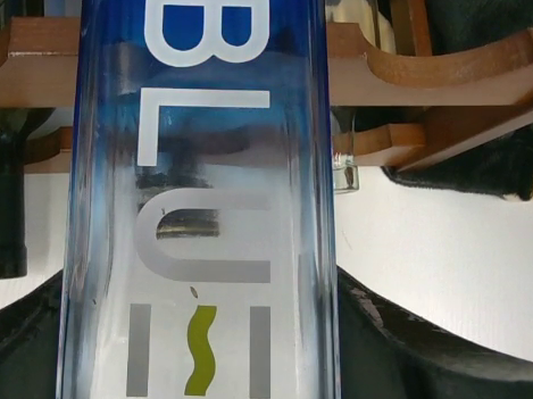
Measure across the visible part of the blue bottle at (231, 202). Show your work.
Actual size ≈ 5.7 cm
Endpoints: (69, 202), (331, 202)
Size in pixels = 331 − 69 = 262 px
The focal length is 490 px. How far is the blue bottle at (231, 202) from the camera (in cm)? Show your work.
Distance = focal length × actual size ÷ size in pixels = 490 × 5.7 ÷ 262 = 10.7 cm
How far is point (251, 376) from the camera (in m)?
0.098
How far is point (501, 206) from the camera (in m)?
0.342
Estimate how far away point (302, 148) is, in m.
0.109
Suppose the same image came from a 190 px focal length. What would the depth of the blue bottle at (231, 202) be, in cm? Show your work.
Distance = focal length × actual size ÷ size in pixels = 190 × 5.7 ÷ 262 = 4.1 cm
